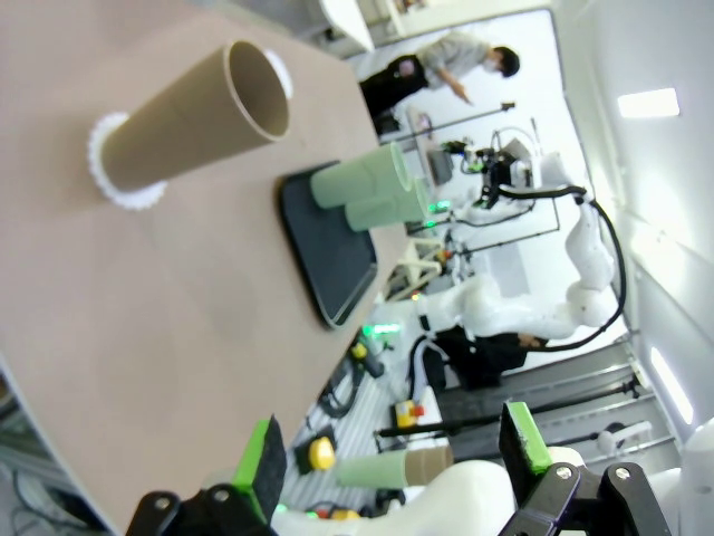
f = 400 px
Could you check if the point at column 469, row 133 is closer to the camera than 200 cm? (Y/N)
N
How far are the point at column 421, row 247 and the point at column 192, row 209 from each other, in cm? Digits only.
233.8
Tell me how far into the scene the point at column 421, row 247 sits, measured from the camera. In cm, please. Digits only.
266.7
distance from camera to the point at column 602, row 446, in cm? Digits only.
134.7
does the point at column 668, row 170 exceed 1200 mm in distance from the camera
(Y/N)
Y
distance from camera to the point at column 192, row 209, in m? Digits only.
0.410
